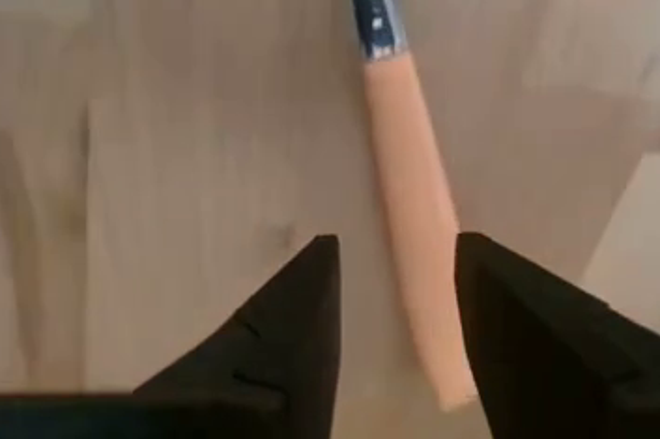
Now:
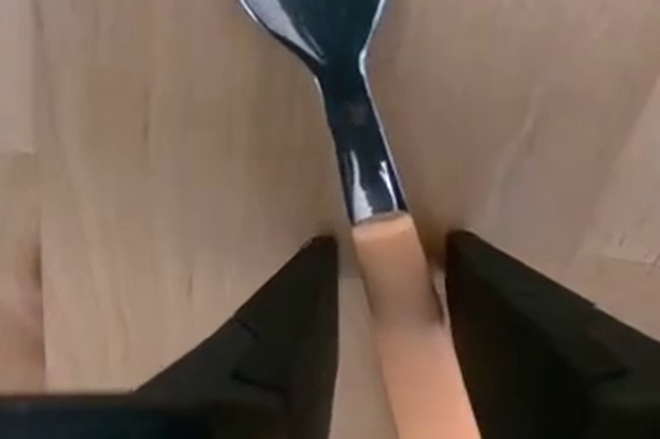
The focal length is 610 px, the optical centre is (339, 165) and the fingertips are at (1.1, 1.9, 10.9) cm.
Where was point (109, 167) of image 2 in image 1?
[156, 32]
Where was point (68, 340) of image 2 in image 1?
[109, 210]
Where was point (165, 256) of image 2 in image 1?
[202, 122]
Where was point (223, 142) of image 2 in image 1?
[253, 7]
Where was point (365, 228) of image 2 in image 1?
[375, 66]
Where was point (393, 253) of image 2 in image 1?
[396, 90]
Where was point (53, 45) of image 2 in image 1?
out of view
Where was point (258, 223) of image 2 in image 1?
[281, 84]
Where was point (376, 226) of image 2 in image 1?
[384, 65]
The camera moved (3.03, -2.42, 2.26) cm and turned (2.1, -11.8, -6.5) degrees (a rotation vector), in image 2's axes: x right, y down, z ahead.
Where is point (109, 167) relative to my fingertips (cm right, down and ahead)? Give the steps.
Same point in image 1: (156, 32)
Lens distortion: small
Corrected for the turn = (156, 32) rotated by (-2.1, 11.8, 6.5) degrees = (301, 48)
Shift in x = 301 - 109 = 192 px
Pixels from centre = 301 - 339 = -38 px
Depth = (focal length × move right - pixels from centre × move ahead) / shift = (610 × 3.03 - (-38) × 2.26) / 192 = (1848.3 - (-85.88)) / 192 = 1934.18 / 192 = 10.1 cm
Right of the camera = (x - centre x) × depth / focal length = (109 - 339) × 10.1 / 610 = -3.8 cm
Down from the camera = (y - centre y) × depth / focal length = (167 - 165) × 10.1 / 610 = 0.0 cm
Offset = (right, down, depth) - fingertips = (-3.8, 0.0, 10.1) - (1.1, 1.9, 10.9) = (-4.9, -1.9, -0.8) cm
Is that point where the fingertips would close? no
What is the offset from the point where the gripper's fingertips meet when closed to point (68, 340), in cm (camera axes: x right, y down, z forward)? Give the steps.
Same point in image 1: (109, 210)
Lens distortion: small
Corrected for the turn = (109, 210) rotated by (-2.1, 11.8, 6.5) degrees = (239, 211)
Shift in x = 239 - 68 = 171 px
Pixels from centre = 239 - 339 = -100 px
Depth = (focal length × move right - pixels from centre × move ahead) / shift = (610 × 3.03 - (-100) × 2.26) / 171 = (1848.3 - (-226)) / 171 = 2074.3 / 171 = 12.1 cm
Right of the camera = (x - centre x) × depth / focal length = (68 - 339) × 12.1 / 610 = -5.4 cm
Down from the camera = (y - centre y) × depth / focal length = (340 - 165) × 12.1 / 610 = 3.5 cm
Offset = (right, down, depth) - fingertips = (-5.4, 3.5, 12.1) - (1.1, 1.9, 10.9) = (-6.5, 1.6, 1.2) cm
Is that point where the fingertips would close? no
